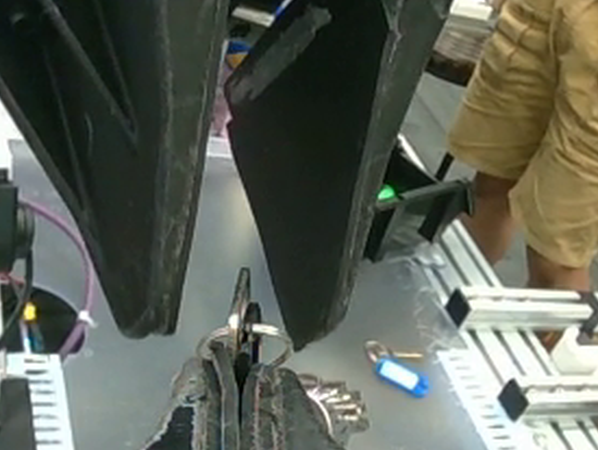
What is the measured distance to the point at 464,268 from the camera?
2.925 feet

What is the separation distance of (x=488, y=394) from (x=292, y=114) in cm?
60.0

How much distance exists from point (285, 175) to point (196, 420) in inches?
3.82

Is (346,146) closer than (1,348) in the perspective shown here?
Yes

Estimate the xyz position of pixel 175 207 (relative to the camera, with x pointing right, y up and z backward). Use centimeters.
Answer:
(-2.2, 0.3, -15.3)

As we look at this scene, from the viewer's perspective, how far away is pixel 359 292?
801mm

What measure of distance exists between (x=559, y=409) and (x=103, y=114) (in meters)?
0.656

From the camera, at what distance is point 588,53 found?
4.281ft

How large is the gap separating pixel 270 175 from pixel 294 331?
0.037m

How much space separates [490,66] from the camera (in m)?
1.460

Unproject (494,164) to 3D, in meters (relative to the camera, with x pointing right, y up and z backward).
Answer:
(0.339, 0.104, -1.514)

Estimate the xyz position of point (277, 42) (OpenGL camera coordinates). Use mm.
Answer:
(-5, 43, -203)

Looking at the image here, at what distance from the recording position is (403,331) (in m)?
0.778

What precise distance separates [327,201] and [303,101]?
0.082ft

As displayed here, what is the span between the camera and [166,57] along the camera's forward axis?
14.7cm

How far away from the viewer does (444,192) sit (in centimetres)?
84.8

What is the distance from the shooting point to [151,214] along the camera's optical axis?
0.507 ft

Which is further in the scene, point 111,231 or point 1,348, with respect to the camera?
point 1,348

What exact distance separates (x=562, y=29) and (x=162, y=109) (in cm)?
129.5

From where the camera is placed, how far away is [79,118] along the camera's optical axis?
0.567ft
